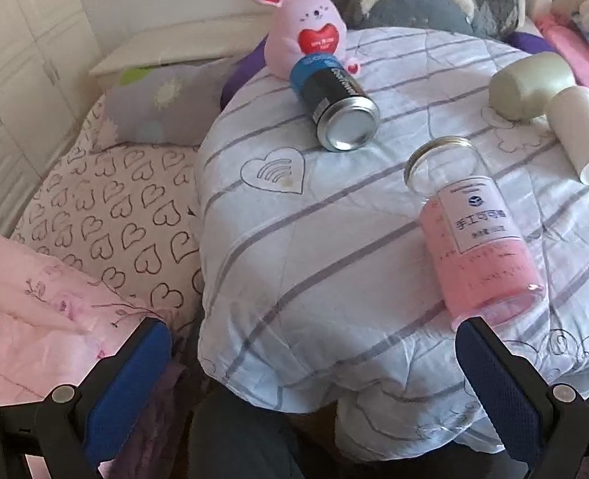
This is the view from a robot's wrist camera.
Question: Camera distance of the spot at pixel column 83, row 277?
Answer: Around 64.3 cm.

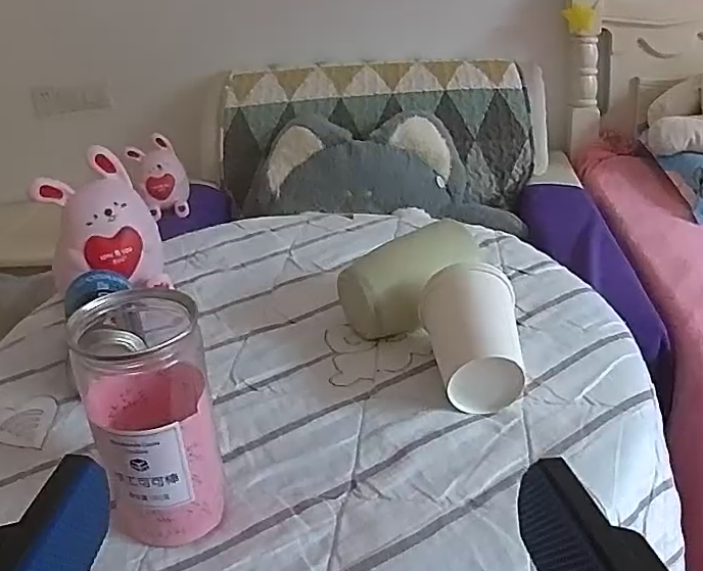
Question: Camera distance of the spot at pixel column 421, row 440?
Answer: Around 39.2 cm.

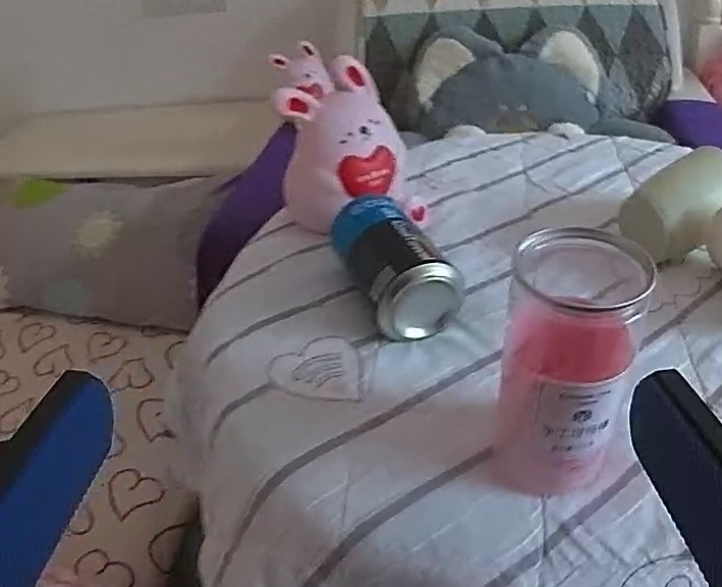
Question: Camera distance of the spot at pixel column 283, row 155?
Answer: Around 106.5 cm.

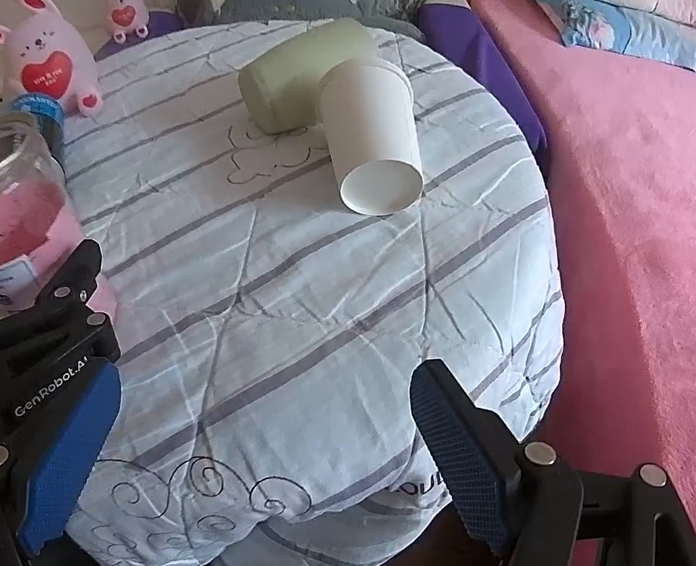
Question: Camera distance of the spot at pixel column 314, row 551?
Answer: Around 27.1 cm.

